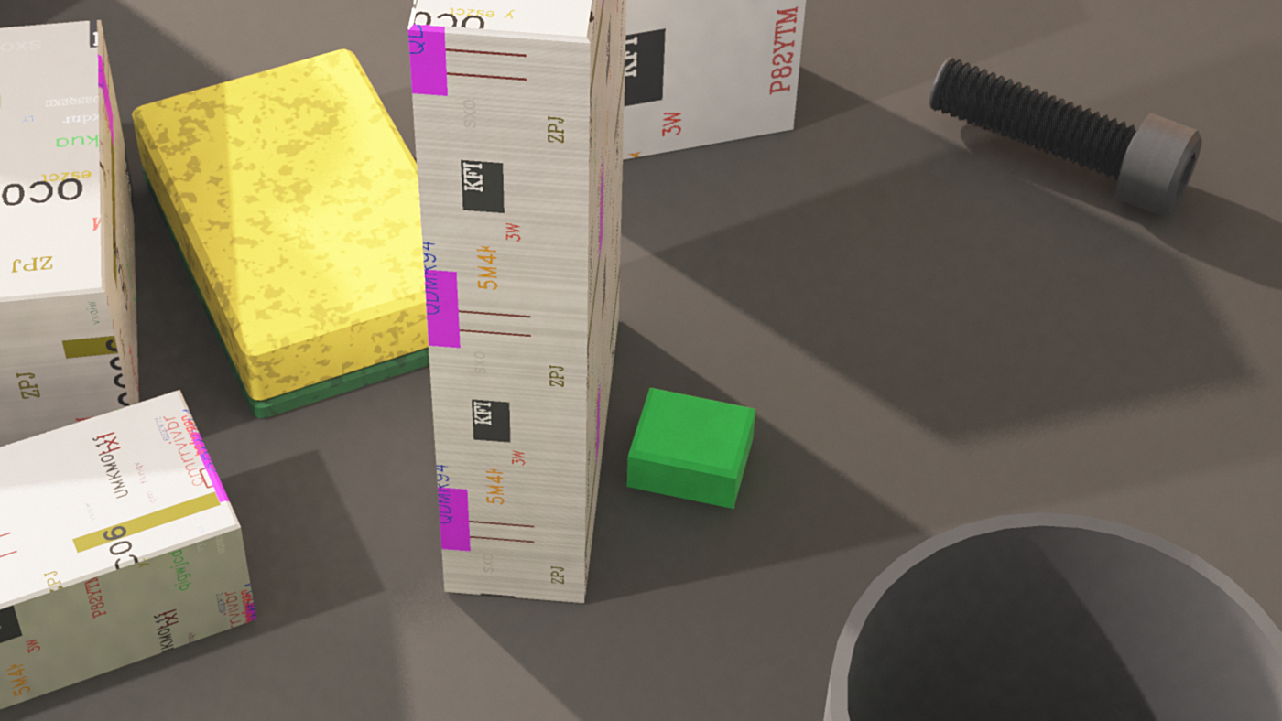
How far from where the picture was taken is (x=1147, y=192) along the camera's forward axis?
0.637 metres

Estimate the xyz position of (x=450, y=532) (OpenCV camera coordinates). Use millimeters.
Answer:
(-43, 39, 545)

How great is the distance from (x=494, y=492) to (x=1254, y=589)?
0.184 meters

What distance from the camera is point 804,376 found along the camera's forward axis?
0.610 meters

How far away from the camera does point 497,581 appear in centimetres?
55.7

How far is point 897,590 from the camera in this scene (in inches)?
17.16

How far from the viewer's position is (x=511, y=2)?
1.430 ft

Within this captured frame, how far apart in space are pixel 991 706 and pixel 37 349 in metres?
0.232

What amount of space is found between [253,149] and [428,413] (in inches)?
3.37

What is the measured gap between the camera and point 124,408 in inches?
21.64

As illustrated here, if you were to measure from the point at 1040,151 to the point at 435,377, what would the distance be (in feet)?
0.762

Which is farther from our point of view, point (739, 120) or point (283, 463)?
point (739, 120)

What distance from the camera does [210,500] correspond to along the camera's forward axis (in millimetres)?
533

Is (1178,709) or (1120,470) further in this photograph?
(1120,470)

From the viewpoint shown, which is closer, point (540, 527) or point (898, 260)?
point (540, 527)

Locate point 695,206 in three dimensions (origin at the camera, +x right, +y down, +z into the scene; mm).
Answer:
(15, -42, 649)

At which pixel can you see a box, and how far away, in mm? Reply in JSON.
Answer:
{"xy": [519, 277], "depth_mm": 478}

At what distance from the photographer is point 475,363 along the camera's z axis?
499mm

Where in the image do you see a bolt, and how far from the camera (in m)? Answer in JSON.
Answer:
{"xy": [1076, 134], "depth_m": 0.645}
